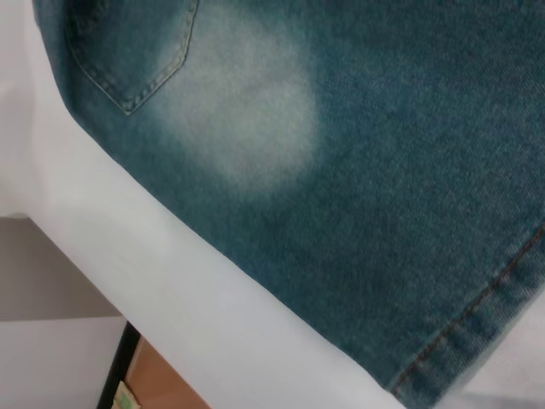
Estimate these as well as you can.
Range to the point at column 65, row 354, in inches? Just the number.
51.9
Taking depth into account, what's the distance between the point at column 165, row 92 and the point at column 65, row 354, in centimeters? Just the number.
116.8
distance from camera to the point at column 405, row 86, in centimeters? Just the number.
23.2
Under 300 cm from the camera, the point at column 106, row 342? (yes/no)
yes
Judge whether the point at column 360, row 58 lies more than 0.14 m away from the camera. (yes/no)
yes
